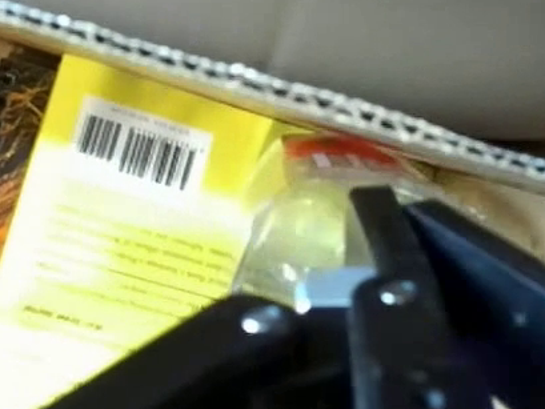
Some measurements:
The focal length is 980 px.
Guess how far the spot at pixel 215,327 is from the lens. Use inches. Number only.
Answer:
4.7
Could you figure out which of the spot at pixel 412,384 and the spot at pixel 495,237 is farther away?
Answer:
spot at pixel 495,237
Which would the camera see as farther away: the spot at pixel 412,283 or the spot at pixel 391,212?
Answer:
spot at pixel 391,212
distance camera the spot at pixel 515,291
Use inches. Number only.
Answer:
5.2
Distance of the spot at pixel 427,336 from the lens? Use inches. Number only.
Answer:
4.7
